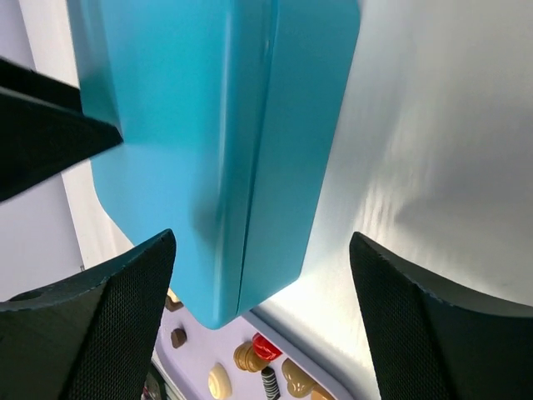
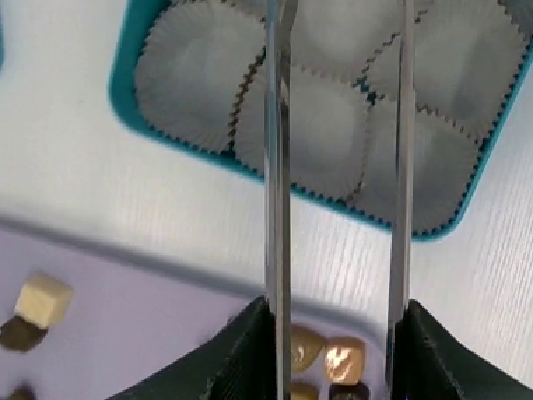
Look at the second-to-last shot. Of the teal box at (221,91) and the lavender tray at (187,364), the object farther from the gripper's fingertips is the lavender tray.
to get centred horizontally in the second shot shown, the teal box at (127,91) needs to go right.
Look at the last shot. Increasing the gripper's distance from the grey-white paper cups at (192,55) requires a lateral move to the right.
